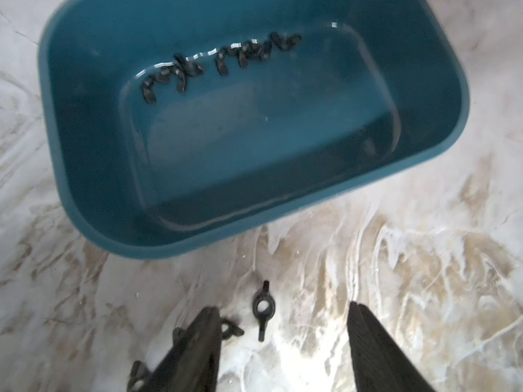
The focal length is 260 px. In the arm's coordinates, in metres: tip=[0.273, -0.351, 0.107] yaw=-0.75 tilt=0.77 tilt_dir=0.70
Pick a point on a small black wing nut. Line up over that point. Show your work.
Small black wing nut: at (260, 309)
Where the gripper would land: (270, 289)
Offset right in the picture ≈ -0.007 m
Offset up in the picture ≈ -0.012 m
Picture right, in the arm's axes = (cos(yaw), sin(yaw)) = (cos(-0.75), sin(-0.75)) = (0.732, -0.682)
Picture up, in the arm's axes = (-sin(yaw), cos(yaw)) = (0.682, 0.732)
Move = offset right · picture right + offset up · picture up = -0.007 · (0.732, -0.682) + (-0.012) · (0.682, 0.732) = (-0.013, -0.004) m
Goal = tip + move = (0.273, -0.351) + (-0.013, -0.004) = (0.260, -0.355) m
Distance to move = √((-0.013)² + (-0.004)²) = 0.014 m
Already lined up (within 0.02 m)? 0.014 < 0.02, so yes
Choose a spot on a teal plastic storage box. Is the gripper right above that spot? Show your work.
Teal plastic storage box: at (417, 55)
Where the gripper would land: (270, 289)
Offset right in the picture ≈ 0.100 m
Offset up in the picture ≈ 0.149 m
Picture right, in the arm's axes = (cos(yaw), sin(yaw)) = (cos(-0.75), sin(-0.75)) = (0.732, -0.682)
Picture up, in the arm's axes = (-sin(yaw), cos(yaw)) = (0.682, 0.732)
Move = offset right · picture right + offset up · picture up = 0.100 · (0.732, -0.682) + 0.149 · (0.682, 0.732) = (0.175, 0.041) m
Goal = tip + move = (0.273, -0.351) + (0.175, 0.041) = (0.448, -0.310) m
Distance to move = √(0.175² + 0.041²) = 0.180 m
Lined up (within 0.02 m)? 0.180 ≥ 0.02, so no
